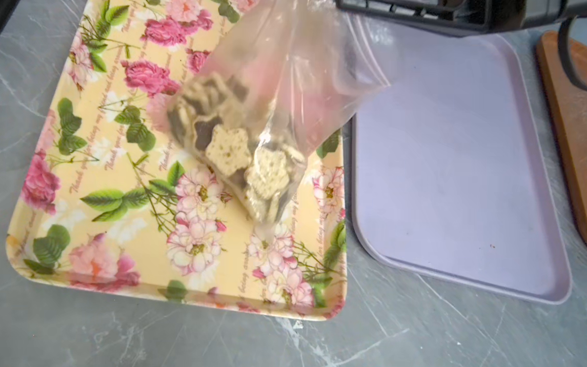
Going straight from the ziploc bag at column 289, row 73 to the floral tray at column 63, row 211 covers 16.1 cm.
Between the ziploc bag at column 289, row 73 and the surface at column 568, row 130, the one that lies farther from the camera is the surface at column 568, row 130.
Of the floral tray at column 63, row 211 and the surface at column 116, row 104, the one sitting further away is the surface at column 116, row 104.
